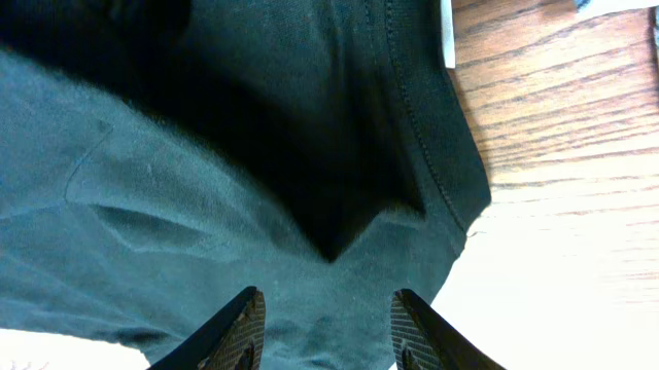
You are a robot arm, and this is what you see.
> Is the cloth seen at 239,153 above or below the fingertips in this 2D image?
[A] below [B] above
[B]
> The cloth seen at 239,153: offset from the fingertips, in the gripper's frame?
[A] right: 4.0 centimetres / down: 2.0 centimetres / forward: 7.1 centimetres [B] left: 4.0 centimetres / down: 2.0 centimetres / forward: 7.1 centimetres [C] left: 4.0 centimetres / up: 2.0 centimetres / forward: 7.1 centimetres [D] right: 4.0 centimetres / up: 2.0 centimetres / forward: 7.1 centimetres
[C]
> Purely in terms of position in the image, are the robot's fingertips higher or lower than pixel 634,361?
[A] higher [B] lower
[A]
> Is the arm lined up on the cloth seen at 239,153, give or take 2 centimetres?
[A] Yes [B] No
[B]
